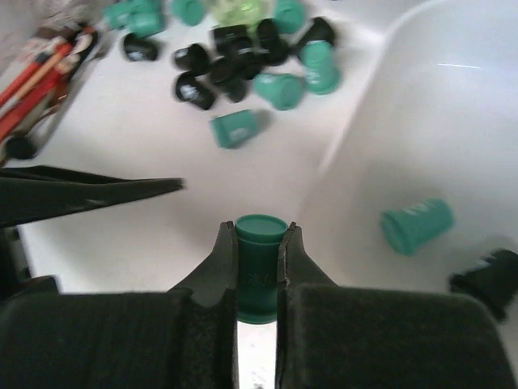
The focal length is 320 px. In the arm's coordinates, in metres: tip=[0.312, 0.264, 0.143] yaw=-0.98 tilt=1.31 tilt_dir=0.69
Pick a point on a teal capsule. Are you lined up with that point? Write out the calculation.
Teal capsule: pixel (259, 264)
Going straight down, the gripper lands at: (249, 234)
Error right in the picture ≈ 0.012 m
Error up in the picture ≈ -0.019 m
Picture right, in the arm's axes = (cos(yaw), sin(yaw)) = (cos(-0.98), sin(-0.98)) = (0.557, -0.830)
Picture up, in the arm's axes = (-sin(yaw), cos(yaw)) = (0.830, 0.557)
Move = error right × picture right + error up × picture up = 0.012 × (0.557, -0.830) + (-0.019) × (0.830, 0.557) = (-0.009, -0.021) m
New position = tip + move = (0.312, 0.264) + (-0.009, -0.021) = (0.303, 0.243) m
Length of the move = √((-0.009)² + (-0.021)²) = 0.023 m
Lined up (within 0.02 m)? 0.023 ≥ 0.02, so no
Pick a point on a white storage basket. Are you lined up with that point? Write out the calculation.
White storage basket: pixel (437, 121)
Going straight down, the gripper lands at: (249, 234)
Error right in the picture ≈ 0.119 m
Error up in the picture ≈ 0.121 m
Picture right, in the arm's axes = (cos(yaw), sin(yaw)) = (cos(-0.98), sin(-0.98)) = (0.557, -0.830)
Picture up, in the arm's axes = (-sin(yaw), cos(yaw)) = (0.830, 0.557)
Move = error right × picture right + error up × picture up = 0.119 × (0.557, -0.830) + 0.121 × (0.830, 0.557) = (0.167, -0.031) m
New position = tip + move = (0.312, 0.264) + (0.167, -0.031) = (0.479, 0.233) m
Length of the move = √(0.167² + (-0.031)²) = 0.170 m
Lined up (within 0.02 m)? 0.170 ≥ 0.02, so no
